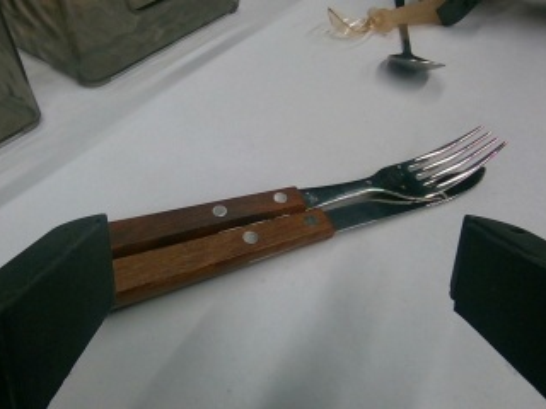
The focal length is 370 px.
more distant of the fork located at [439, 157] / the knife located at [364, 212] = the fork
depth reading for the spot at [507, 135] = 233 mm
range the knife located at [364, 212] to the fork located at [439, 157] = 62 mm
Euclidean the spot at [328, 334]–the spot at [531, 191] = 145 mm
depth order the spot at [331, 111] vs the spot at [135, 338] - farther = the spot at [331, 111]
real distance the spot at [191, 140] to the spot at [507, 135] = 189 mm
